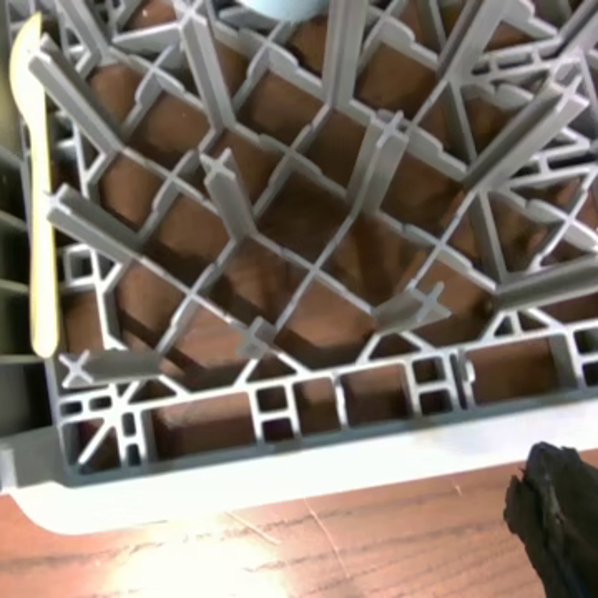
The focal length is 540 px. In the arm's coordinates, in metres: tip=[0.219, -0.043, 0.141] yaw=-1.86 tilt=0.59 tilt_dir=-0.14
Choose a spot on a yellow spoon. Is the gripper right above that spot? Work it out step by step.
Yellow spoon: pixel (44, 324)
Going straight down, the gripper lands at: (278, 425)
Error right in the picture ≈ -0.099 m
Error up in the picture ≈ 0.042 m
Picture right, in the arm's axes = (cos(yaw), sin(yaw)) = (cos(-1.86), sin(-1.86)) = (-0.285, -0.958)
Picture up, in the arm's axes = (-sin(yaw), cos(yaw)) = (0.958, -0.285)
Move = error right · picture right + error up · picture up = -0.099 · (-0.285, -0.958) + 0.042 · (0.958, -0.285) = (0.068, 0.083) m
Target = tip + move = (0.219, -0.043) + (0.068, 0.083) = (0.287, 0.040) m
Length of the move = √(0.068² + 0.083²) = 0.107 m
Lined up (within 0.02 m)? 0.107 ≥ 0.02, so no
